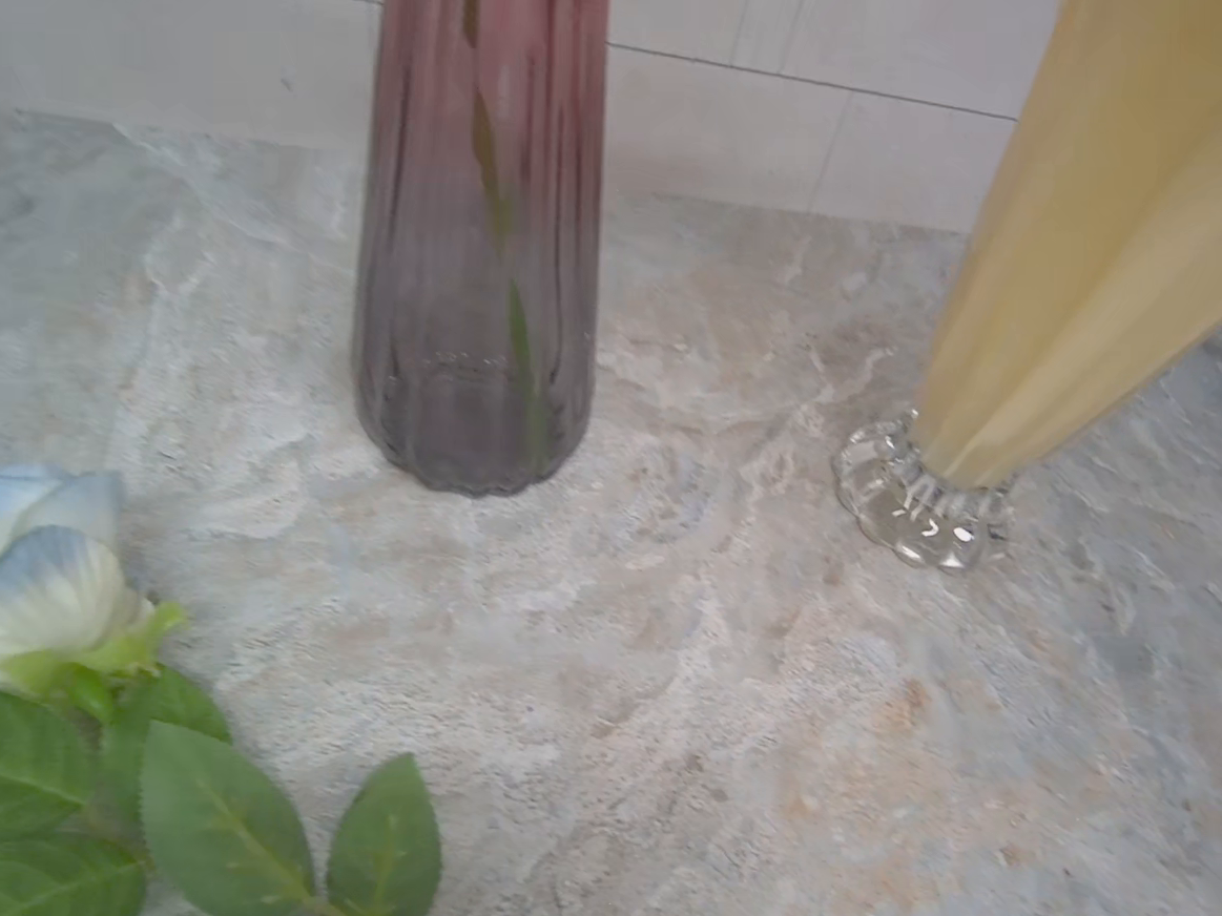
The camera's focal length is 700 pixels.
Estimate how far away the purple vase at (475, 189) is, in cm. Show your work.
Real span ≈ 7.8 cm
Edges: (366, 180), (601, 200)
Span in pixels = sqrt((601 - 366)^2 + (200 - 180)^2) = 236 px
Depth = focal length * real span / span in pixels = 700 * 7.8 / 236 = 23.1 cm
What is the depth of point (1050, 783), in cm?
26.8
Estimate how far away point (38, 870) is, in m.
0.165
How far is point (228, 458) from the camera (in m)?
0.281
